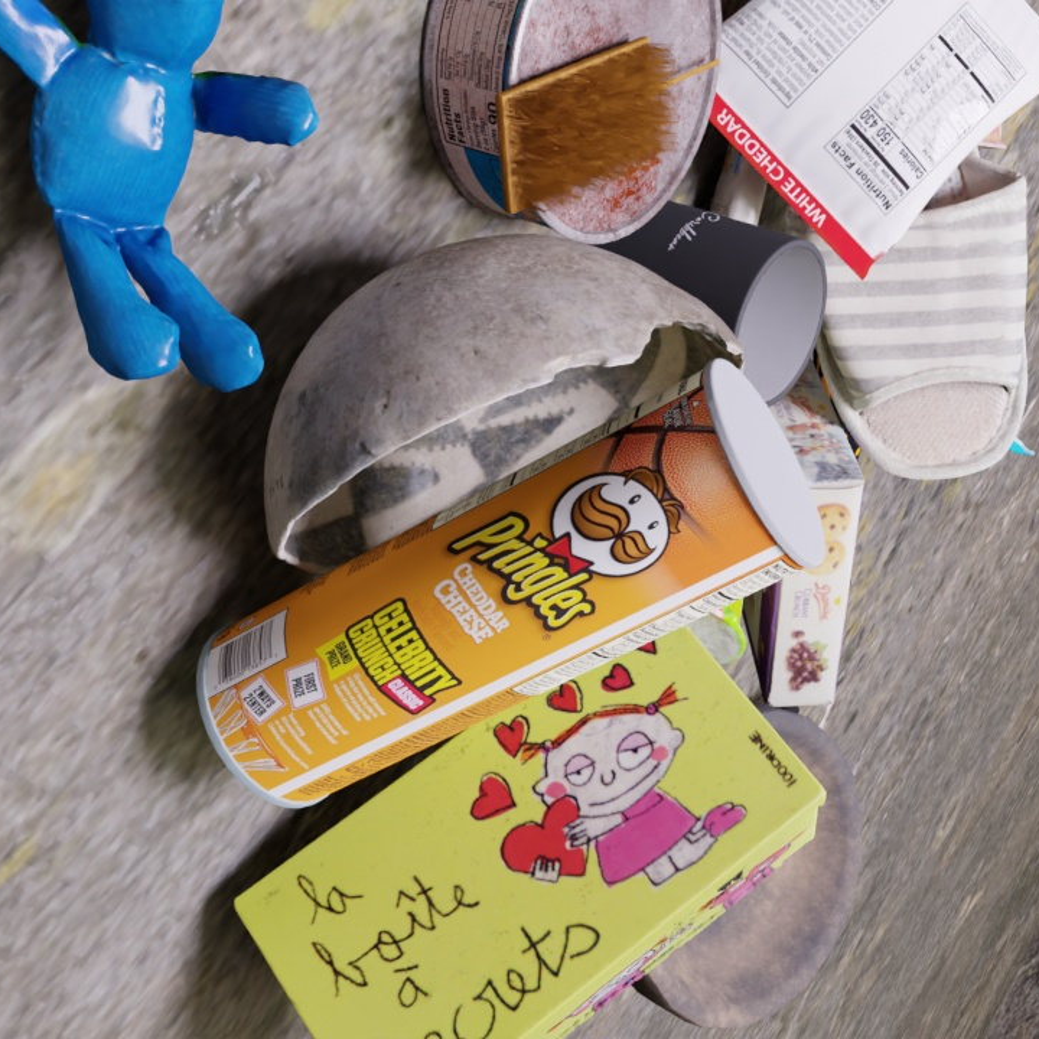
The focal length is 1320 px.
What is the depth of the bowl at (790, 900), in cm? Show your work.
Edges: (830, 735), (698, 1026)
Real size across the view ≈ 16.6 cm
Size in the image = √((830 − 698)² + (1026 − 735)²) = 320 px
Depth = focal length × real size ÷ size in the image = 1320 × 16.6 ÷ 320 = 68.5 cm
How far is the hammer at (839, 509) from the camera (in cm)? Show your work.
Edges: (812, 366), (805, 707)
Real size across the view ≈ 21.9 cm
Size in the image = √((812 − 805)² + (707 − 366)²) = 341 px
Depth = focal length × real size ÷ size in the image = 1320 × 21.9 ÷ 341 = 84.8 cm
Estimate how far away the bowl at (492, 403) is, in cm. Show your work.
Edges: (268, 542), (716, 315)
Real size across the view ≈ 18.2 cm
Size in the image = √((716 − 268)² + (542 − 315)²) = 502 px
Depth = focal length × real size ÷ size in the image = 1320 × 18.2 ÷ 502 = 47.9 cm
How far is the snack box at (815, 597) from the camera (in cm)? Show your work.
Edges: (813, 364), (769, 705)
Real size across the view ≈ 18.8 cm
Size in the image = √((813 − 769)² + (705 − 364)²) = 344 px
Depth = focal length × real size ÷ size in the image = 1320 × 18.8 ÷ 344 = 72.1 cm
